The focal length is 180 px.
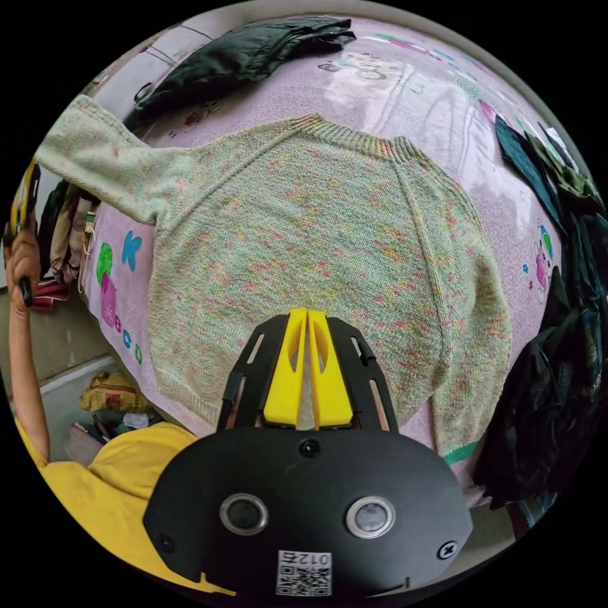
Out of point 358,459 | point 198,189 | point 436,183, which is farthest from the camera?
point 198,189

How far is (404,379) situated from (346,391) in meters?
0.134

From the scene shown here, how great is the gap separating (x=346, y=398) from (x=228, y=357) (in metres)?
0.181

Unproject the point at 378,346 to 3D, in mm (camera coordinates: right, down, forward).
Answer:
(74, 37, 170)

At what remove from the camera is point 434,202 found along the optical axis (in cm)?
13.7

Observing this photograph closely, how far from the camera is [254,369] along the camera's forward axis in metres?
0.075

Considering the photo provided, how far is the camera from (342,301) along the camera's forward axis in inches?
7.00

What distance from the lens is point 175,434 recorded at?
0.260 meters

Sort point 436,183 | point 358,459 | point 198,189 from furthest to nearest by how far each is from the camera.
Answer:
point 198,189
point 436,183
point 358,459

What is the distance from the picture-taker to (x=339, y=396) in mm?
66

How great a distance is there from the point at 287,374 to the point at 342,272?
130mm

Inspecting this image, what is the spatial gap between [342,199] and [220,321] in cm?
20.1

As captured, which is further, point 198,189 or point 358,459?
point 198,189

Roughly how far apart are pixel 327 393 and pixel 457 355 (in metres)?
0.192

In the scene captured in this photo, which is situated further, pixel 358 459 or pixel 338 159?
pixel 338 159

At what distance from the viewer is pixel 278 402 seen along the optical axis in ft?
0.208

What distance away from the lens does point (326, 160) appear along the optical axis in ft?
0.540

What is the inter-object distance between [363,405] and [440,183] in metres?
0.227

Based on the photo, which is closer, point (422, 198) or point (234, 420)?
point (234, 420)

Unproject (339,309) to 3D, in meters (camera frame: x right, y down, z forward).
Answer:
(0.035, -0.001, 0.179)

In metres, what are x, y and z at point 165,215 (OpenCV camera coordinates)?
(-0.225, -0.152, 0.211)

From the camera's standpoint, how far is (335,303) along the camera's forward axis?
0.589 ft

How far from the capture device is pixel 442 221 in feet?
0.451
